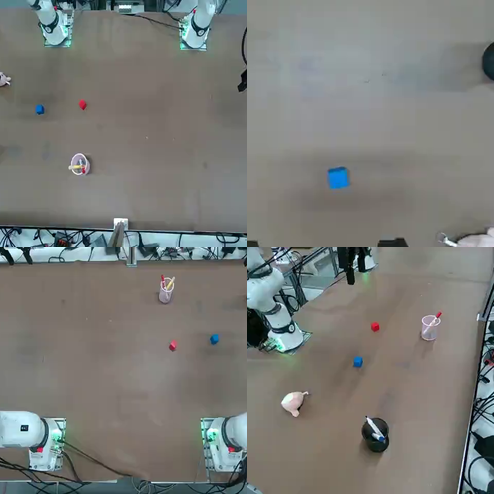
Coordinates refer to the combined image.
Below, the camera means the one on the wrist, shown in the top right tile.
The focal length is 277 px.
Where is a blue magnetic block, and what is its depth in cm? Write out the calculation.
Pixel: (337, 178)
Edge pixels: (327, 179), (349, 175)
Apparent size = sqrt((349 - 327)^2 + (179 - 175)^2) = 22 px
Physical size: about 4.5 cm
Distance from the camera = focal length * physical size / apparent size = 277 * 4.5 / 22 = 56.7 cm
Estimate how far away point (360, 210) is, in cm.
61.3
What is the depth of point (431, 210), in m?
0.61
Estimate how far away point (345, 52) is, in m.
0.55
